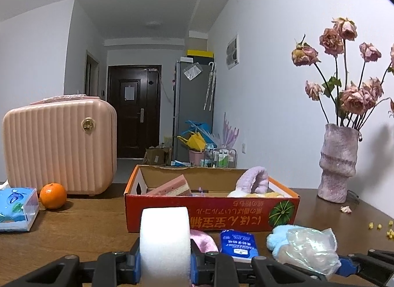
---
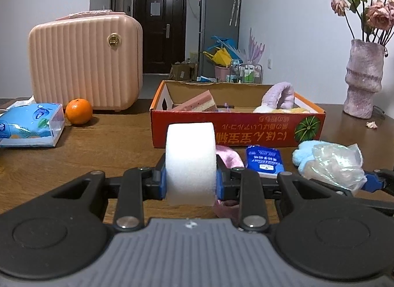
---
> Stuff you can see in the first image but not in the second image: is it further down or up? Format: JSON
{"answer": "up"}
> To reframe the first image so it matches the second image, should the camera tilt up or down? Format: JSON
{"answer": "down"}
